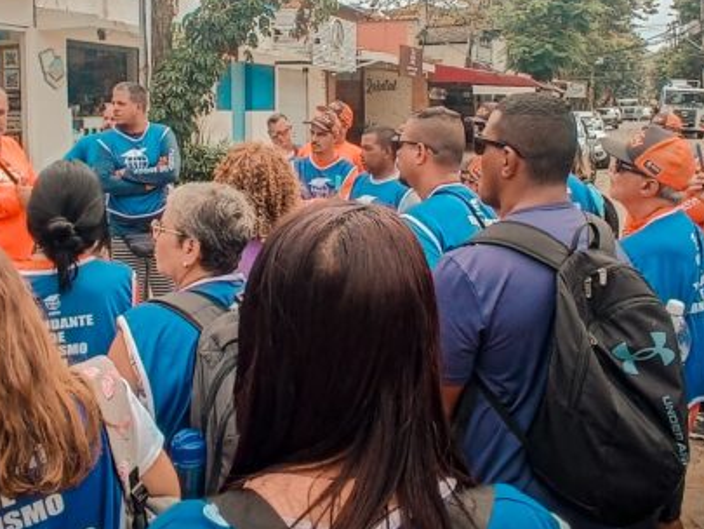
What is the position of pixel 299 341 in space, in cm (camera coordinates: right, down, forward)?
(-7, 10, 103)

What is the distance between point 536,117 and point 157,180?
12.6 feet

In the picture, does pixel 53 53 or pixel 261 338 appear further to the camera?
pixel 53 53

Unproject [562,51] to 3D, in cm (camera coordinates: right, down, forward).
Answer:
(657, -678, 2325)

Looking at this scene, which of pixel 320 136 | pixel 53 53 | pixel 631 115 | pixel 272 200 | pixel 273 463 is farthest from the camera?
pixel 631 115

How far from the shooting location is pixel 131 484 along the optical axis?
159cm

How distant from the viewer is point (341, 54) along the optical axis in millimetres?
16762

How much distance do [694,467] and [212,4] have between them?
24.7 feet

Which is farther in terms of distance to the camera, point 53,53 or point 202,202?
point 53,53

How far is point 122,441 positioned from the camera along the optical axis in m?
1.56

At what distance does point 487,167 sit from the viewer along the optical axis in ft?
7.42

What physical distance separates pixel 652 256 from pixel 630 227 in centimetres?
42

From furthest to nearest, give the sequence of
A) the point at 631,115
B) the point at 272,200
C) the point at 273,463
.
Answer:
the point at 631,115 > the point at 272,200 > the point at 273,463

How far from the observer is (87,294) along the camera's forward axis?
2.59 meters

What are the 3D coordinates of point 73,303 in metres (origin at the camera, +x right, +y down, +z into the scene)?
(-0.98, 0.13, 2.59)

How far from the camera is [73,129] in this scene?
38.3 ft

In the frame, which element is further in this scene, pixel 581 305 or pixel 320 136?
pixel 320 136

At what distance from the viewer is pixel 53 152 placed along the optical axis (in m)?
11.0

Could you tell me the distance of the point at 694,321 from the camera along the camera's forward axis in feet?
11.6

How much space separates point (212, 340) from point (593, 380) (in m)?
0.94

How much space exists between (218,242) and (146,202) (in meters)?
3.67

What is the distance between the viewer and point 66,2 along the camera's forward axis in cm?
1136

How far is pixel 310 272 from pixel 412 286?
14 centimetres
